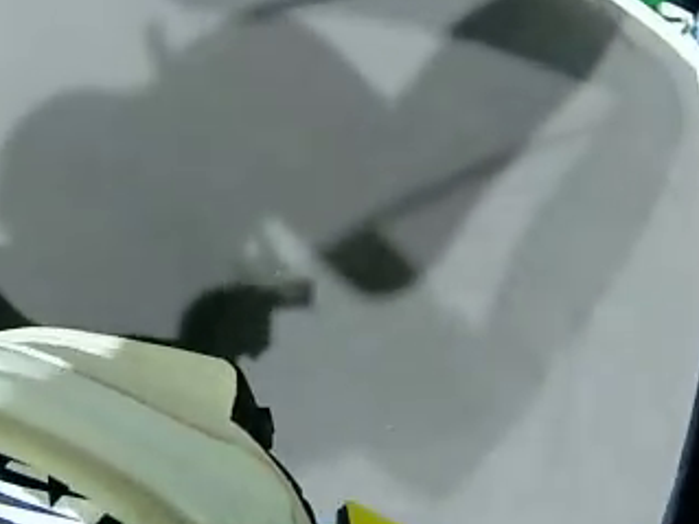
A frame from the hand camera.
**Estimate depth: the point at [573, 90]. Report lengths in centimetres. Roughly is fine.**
35 centimetres

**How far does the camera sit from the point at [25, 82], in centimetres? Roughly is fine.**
22 centimetres

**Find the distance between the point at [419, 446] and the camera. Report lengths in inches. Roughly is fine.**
12 inches

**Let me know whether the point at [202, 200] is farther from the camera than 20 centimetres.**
yep

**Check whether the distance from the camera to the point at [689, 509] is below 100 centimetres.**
nope

